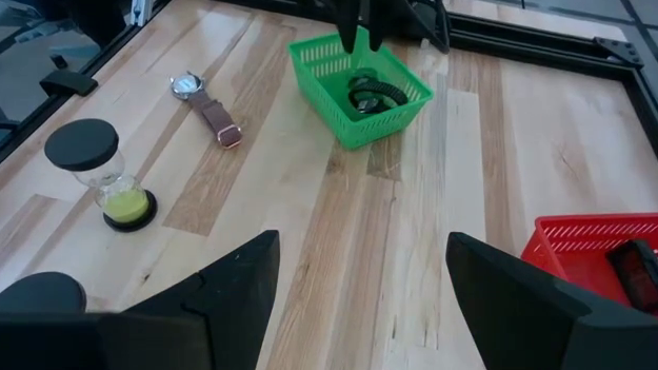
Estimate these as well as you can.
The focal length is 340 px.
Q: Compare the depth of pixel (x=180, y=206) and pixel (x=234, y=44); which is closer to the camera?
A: Pixel (x=180, y=206)
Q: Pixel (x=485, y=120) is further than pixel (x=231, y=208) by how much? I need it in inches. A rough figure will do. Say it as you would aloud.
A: Four inches
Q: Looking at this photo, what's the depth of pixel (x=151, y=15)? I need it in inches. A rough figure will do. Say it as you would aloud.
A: Twenty-one inches
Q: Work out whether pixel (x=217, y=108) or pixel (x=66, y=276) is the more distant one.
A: Pixel (x=217, y=108)
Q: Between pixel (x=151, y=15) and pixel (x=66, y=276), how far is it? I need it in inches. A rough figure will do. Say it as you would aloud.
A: Eighteen inches
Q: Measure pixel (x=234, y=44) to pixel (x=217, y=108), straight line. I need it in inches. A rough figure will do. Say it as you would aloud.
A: Six inches
